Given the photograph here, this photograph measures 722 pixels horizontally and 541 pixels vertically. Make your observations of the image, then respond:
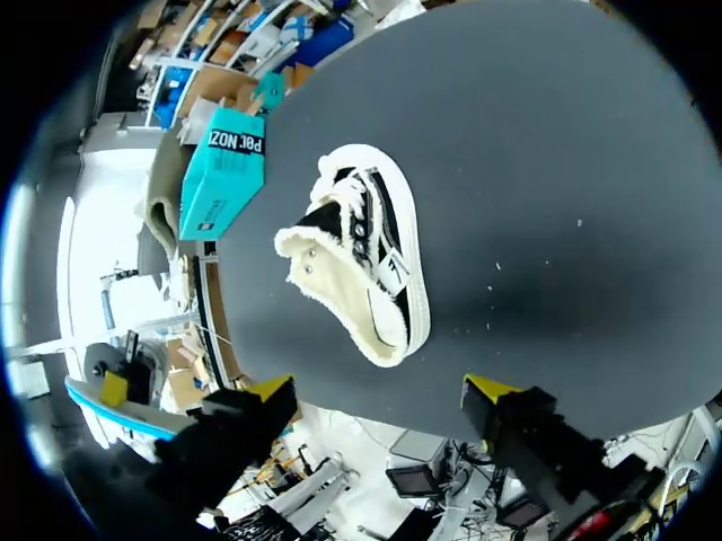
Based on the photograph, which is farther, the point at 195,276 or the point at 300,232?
the point at 195,276

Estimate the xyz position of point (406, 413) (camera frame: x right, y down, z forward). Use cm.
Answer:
(4.1, 17.0, 29.2)

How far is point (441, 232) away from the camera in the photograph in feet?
0.79

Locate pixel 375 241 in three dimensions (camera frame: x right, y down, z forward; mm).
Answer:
(-2, -43, 213)

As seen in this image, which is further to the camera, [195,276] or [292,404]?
[195,276]

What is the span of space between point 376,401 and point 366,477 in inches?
73.85

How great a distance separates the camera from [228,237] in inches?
23.37

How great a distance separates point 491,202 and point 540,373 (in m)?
0.18

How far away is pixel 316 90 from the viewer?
33.9 centimetres

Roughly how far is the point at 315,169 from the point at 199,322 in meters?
1.22

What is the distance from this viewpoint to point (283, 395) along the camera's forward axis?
9.0 cm

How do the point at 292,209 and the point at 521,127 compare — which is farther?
the point at 292,209

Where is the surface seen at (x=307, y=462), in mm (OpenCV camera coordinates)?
(-754, 1887, 1983)

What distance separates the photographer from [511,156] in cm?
18.5

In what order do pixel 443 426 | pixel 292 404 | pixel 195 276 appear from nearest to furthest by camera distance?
pixel 292 404 → pixel 443 426 → pixel 195 276

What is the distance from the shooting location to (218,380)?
105.5cm

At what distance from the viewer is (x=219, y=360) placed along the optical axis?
1100 millimetres

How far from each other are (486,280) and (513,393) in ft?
0.54

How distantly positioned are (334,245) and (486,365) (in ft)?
0.64

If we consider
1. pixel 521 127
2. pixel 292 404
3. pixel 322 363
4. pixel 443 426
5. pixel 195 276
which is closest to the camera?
pixel 292 404

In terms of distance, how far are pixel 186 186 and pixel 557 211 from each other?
91.5 cm

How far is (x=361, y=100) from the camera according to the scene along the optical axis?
0.28 metres

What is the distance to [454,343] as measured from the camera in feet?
0.80
